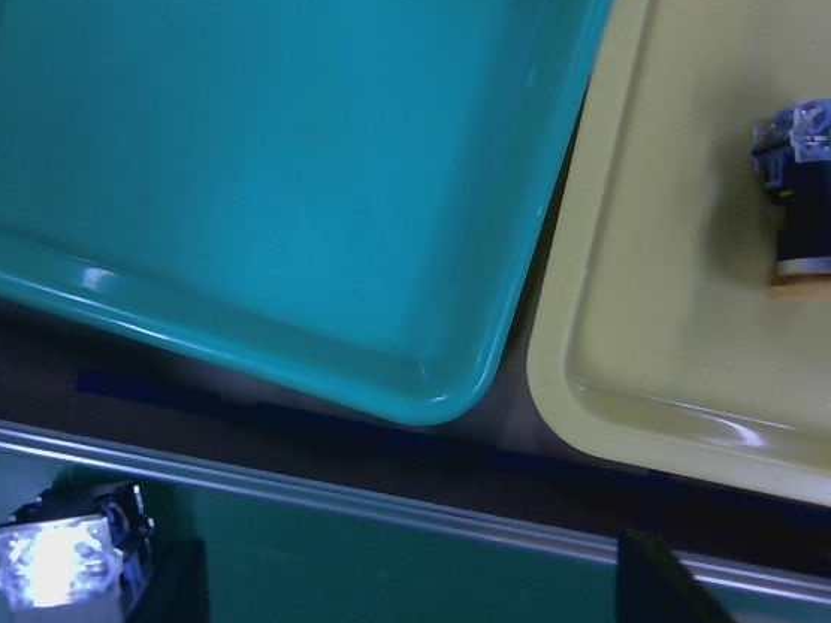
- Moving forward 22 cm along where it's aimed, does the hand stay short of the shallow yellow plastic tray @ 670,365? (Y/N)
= N
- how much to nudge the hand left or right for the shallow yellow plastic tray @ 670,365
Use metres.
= 0.119 right
